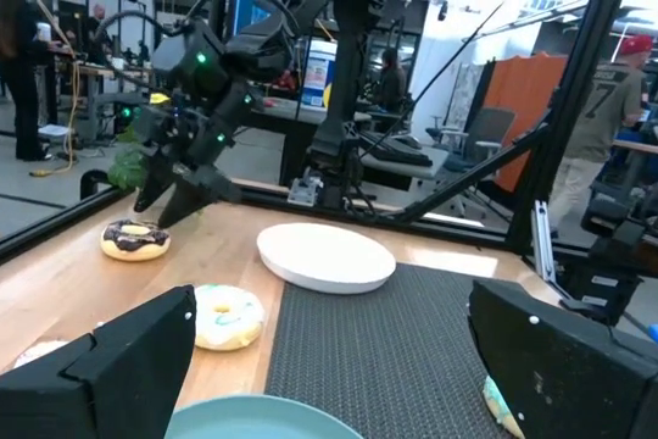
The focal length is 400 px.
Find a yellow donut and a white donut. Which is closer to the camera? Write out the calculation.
Yellow donut: pixel (134, 242), depth ≈ 48.3 cm
White donut: pixel (232, 315), depth ≈ 38.0 cm
Comparison: 38.0 < 48.3
Closer: white donut
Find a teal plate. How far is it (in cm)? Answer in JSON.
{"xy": [245, 416], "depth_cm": 28.1}
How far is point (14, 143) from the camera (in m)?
3.822
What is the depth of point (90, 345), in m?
0.070
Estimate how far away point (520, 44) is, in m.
3.940
